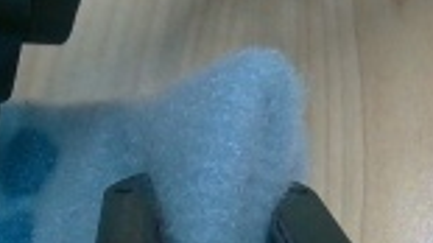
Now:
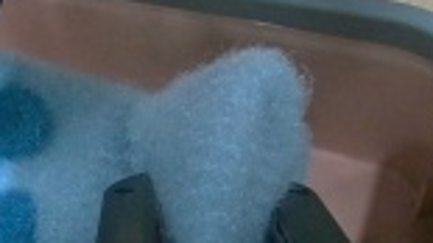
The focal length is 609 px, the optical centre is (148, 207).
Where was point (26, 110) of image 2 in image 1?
moved
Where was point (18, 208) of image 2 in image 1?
moved
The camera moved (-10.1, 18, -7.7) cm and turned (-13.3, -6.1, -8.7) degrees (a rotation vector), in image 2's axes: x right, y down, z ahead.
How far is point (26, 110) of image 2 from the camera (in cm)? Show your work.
In image 1: it moved, so can't triangulate
Depth by eye: about 10.3 cm
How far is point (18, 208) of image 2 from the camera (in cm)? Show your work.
In image 1: it moved, so can't triangulate
Depth by eye: about 10.3 cm
